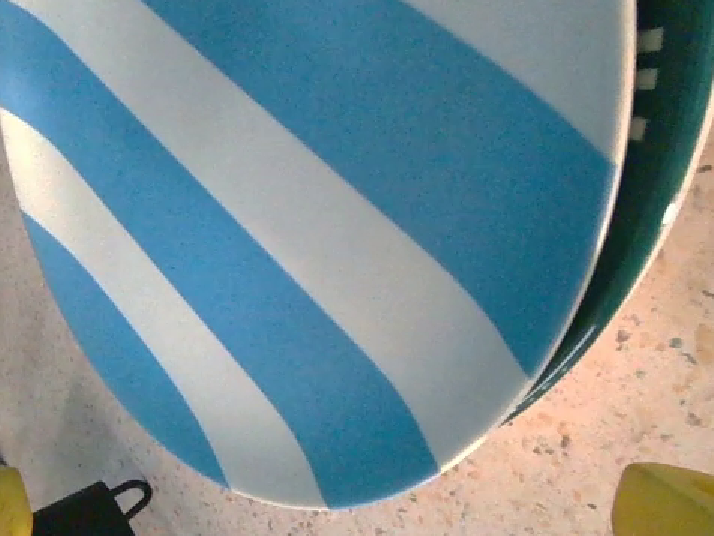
**What's the z-distance of point (x=618, y=448) from the camera?**
approximately 13.2 cm

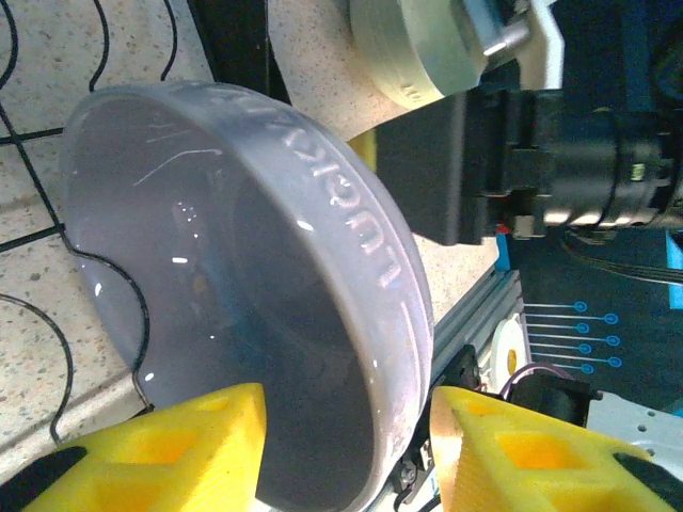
**What's the z-distance of point (x=42, y=168) from the camera?**
approximately 18.5 cm

